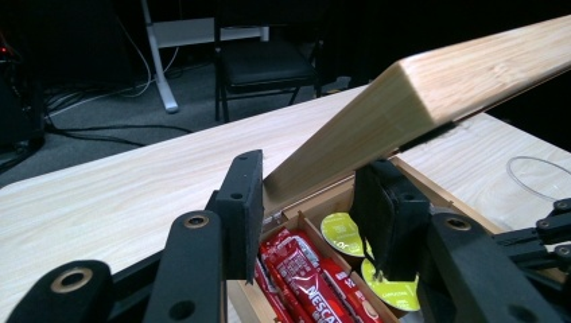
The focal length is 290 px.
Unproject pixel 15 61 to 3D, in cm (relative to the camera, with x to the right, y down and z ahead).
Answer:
(-135.7, -50.5, 146.1)

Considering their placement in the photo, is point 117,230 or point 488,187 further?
point 488,187

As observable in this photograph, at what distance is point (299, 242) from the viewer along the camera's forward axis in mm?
244

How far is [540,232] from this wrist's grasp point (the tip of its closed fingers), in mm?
219

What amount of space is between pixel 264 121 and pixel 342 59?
152.5 cm

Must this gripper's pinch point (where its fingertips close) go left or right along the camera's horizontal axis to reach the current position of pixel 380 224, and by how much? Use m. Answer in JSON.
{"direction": "right", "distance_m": 0.017}

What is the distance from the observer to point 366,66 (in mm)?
1764

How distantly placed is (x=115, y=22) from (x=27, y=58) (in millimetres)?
618

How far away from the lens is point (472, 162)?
0.466m

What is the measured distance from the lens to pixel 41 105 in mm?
1548

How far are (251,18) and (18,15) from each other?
1292mm

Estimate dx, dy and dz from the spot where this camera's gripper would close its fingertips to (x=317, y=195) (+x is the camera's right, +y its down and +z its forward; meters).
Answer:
(0.021, 0.026, 0.173)

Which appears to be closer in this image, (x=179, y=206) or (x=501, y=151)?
(x=179, y=206)

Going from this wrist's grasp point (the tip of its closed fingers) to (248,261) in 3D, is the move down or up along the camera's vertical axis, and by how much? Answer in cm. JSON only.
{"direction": "down", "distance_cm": 2.0}

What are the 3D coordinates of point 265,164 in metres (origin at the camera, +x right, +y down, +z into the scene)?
(-0.029, 0.005, 0.434)

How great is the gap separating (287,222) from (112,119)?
170.6 cm

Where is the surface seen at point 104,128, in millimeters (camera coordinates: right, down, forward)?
(-973, -178, 1560)

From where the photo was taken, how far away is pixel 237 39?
2.014m

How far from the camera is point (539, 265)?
0.210 meters

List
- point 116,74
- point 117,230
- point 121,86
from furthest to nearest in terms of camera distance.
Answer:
point 121,86
point 116,74
point 117,230

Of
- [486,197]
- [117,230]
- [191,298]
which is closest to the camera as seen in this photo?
[191,298]

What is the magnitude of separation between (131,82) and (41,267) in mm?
1622

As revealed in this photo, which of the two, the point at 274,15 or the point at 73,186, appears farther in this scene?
the point at 274,15

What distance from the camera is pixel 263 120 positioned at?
1.742 feet

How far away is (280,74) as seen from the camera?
120.1 centimetres

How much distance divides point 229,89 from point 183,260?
3.848 feet

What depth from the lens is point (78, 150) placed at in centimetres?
140.8
